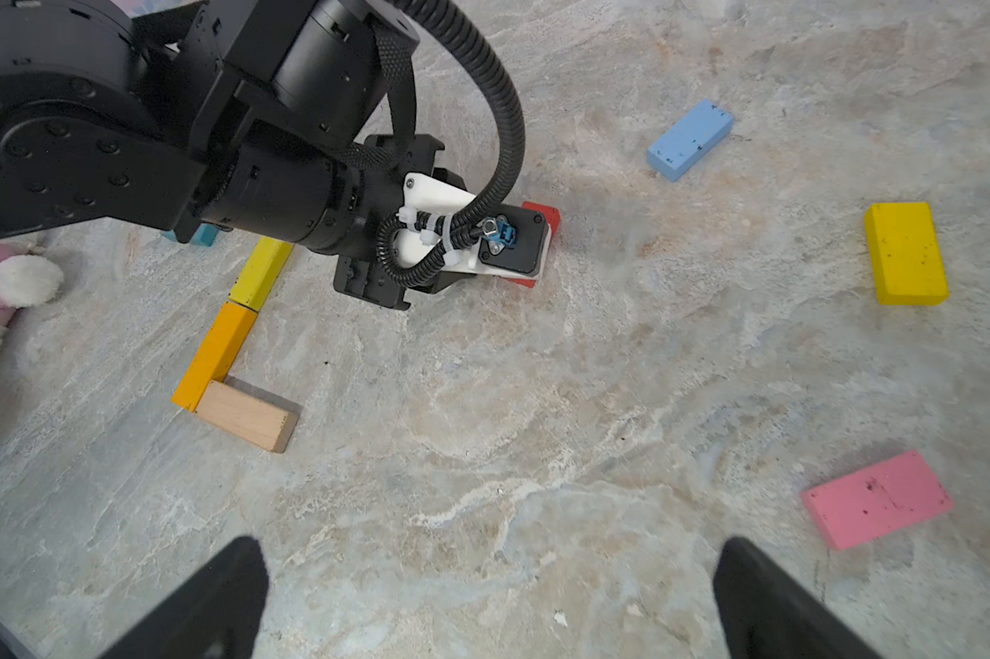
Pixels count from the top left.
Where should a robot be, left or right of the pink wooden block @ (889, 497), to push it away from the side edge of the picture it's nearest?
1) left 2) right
2)
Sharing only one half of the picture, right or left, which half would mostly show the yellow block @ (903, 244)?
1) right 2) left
1)
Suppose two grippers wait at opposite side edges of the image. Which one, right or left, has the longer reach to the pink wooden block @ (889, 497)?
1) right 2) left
2)
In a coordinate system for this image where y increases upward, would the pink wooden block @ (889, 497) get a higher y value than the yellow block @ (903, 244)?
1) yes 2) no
2)
